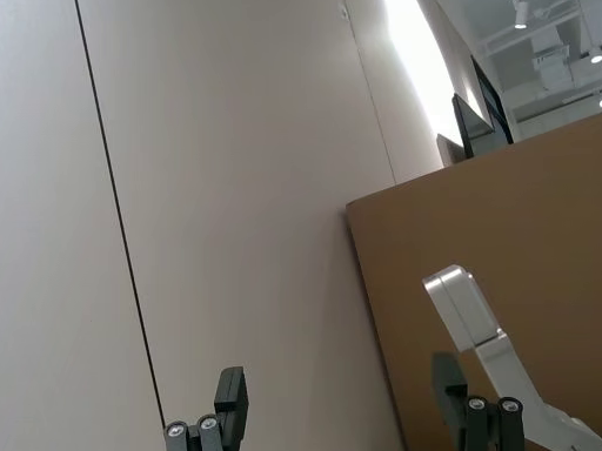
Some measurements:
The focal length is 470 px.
[request] Which one is farther, camera-wise: the spot at 60,220 or the spot at 552,79? Tell me briefly.
[reply] My answer is the spot at 552,79.
[request] Which one is farther, camera-wise: the spot at 535,28 or the spot at 401,441? Tell me briefly.
[reply] My answer is the spot at 535,28.
[request] Which one is farther, camera-wise: the spot at 17,341 or the spot at 503,64? Tell me briefly.
[reply] My answer is the spot at 503,64.
[request] how far between the spot at 17,341 and the spot at 401,441
Give it in centimetres. Tell me briefly.
[reply] Straight line: 84.8 centimeters.
[request] Estimate the camera's range to the spot at 17,307. Give it in centimetres. Tell me briefly.
[reply] The camera is 44.8 centimeters from the spot at 17,307.
